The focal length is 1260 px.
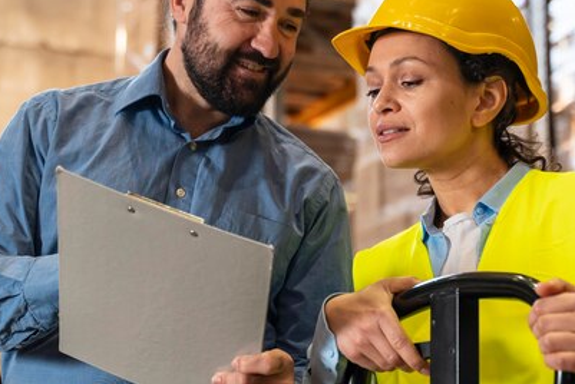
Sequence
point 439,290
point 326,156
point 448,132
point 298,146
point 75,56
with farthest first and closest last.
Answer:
point 75,56
point 326,156
point 298,146
point 448,132
point 439,290

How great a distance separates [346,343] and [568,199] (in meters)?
0.49

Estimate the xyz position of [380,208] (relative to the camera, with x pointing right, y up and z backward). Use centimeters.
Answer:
(39, -7, -519)

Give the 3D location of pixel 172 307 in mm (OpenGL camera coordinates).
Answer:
(-195, -197, -2149)

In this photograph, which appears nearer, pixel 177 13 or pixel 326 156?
pixel 177 13

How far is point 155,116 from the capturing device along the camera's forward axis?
110 inches

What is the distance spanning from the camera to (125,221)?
2.12 m

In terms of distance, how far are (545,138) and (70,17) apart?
27.6 feet

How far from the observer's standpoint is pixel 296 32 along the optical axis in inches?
112

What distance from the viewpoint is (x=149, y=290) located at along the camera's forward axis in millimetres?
2147

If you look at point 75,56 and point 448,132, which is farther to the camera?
point 75,56

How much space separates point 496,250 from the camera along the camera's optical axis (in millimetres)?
2328

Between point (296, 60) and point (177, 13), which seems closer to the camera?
point (177, 13)

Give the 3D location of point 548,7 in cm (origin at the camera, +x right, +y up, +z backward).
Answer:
(96, 68, -460)

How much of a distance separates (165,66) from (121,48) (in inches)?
193

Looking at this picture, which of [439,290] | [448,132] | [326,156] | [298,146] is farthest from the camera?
[326,156]

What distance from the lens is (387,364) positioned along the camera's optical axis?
84.3 inches

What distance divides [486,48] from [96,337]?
94 cm

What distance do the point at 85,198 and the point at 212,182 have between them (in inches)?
24.8

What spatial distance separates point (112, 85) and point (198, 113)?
0.21 meters

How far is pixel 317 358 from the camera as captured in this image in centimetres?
238

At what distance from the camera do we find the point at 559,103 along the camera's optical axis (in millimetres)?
4498

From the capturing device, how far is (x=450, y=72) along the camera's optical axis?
2.48m
